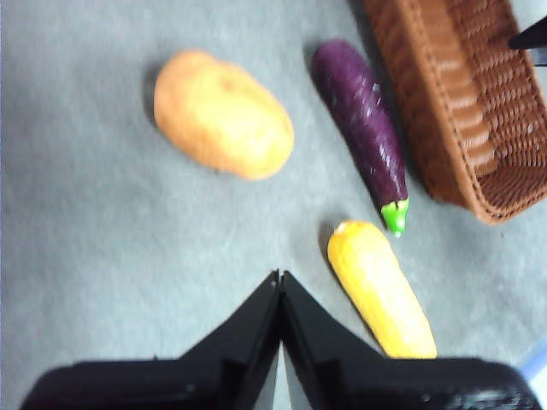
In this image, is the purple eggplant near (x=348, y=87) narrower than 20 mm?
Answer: no
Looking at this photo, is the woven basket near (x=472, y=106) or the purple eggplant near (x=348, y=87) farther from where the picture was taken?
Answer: the woven basket
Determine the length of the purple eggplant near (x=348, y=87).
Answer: 150 mm
